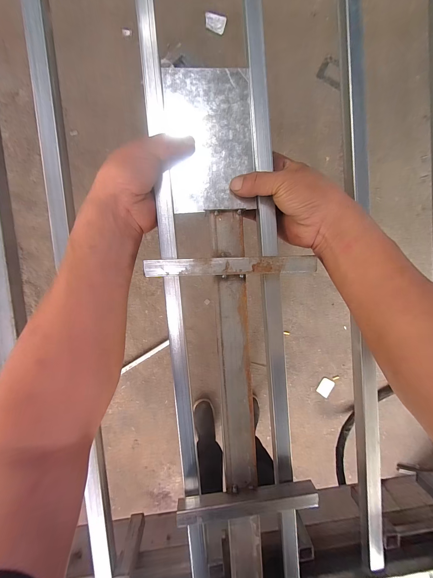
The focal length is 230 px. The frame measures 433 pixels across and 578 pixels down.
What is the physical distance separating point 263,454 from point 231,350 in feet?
3.051

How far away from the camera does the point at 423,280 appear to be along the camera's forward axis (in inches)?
8.45

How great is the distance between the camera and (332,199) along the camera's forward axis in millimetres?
230

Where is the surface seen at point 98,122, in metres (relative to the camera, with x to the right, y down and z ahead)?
(-0.544, -0.765, 1.051)

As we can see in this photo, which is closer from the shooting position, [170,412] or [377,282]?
[377,282]

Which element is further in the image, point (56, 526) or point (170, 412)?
point (170, 412)

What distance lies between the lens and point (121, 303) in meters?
0.249

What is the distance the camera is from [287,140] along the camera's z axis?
105.7 centimetres

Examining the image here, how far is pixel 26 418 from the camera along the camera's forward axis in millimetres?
186

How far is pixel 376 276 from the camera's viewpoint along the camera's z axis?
0.217 m

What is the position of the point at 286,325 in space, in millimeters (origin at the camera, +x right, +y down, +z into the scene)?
(339, 174, 1102)

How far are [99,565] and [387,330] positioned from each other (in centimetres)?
43.7

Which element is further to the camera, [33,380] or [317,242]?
[317,242]

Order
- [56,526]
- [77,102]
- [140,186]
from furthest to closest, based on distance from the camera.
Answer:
1. [77,102]
2. [140,186]
3. [56,526]

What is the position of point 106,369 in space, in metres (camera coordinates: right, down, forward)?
(-0.111, 0.081, 0.232)

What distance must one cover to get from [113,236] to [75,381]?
143 mm

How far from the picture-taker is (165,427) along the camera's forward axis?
1.099m

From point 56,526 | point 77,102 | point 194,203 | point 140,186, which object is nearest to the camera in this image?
point 56,526

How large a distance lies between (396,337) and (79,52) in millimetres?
1489

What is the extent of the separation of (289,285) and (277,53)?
3.182 ft

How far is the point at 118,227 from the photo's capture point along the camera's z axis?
9.36 inches

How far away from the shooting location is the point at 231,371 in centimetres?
28.1

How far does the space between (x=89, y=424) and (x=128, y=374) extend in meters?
0.952
